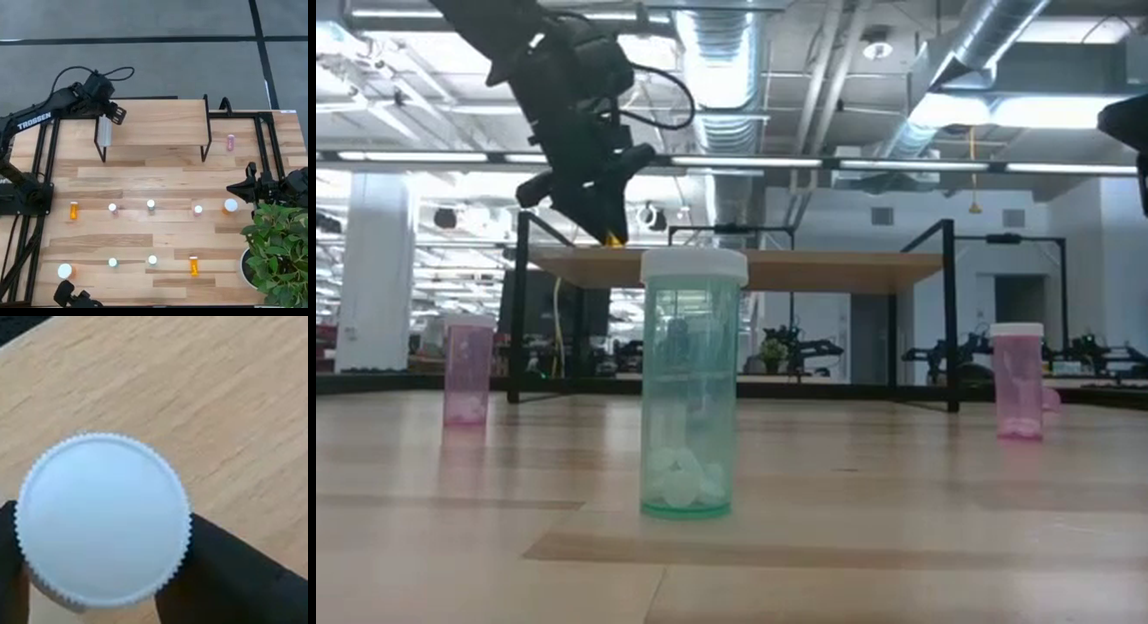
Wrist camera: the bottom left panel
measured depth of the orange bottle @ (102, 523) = 8.5 cm
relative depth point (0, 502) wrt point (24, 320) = -45.6 cm
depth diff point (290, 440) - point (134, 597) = 7.8 cm
